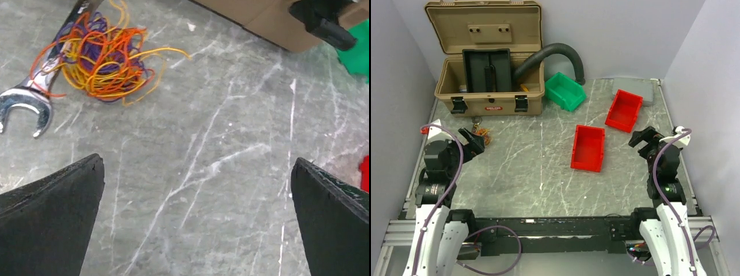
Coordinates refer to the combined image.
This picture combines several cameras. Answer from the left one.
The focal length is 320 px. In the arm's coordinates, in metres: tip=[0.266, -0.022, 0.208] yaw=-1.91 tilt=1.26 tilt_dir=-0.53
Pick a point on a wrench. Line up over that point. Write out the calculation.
Wrench: at (23, 103)
Where the gripper would land: (103, 196)
Offset right in the picture ≈ -0.083 m
Offset up in the picture ≈ 0.079 m
Picture right, in the arm's axes = (cos(yaw), sin(yaw)) = (cos(-1.91), sin(-1.91)) = (-0.333, -0.943)
Picture up, in the arm's axes = (-sin(yaw), cos(yaw)) = (0.943, -0.333)
Move = offset right × picture right + offset up × picture up = -0.083 × (-0.333, -0.943) + 0.079 × (0.943, -0.333) = (0.102, 0.052) m
New position = tip + move = (0.266, -0.022) + (0.102, 0.052) = (0.368, 0.030) m
Length of the move = √(0.102² + 0.052²) = 0.114 m
Lined up before the move (within 0.02 m)? 0.114 ≥ 0.02, so no
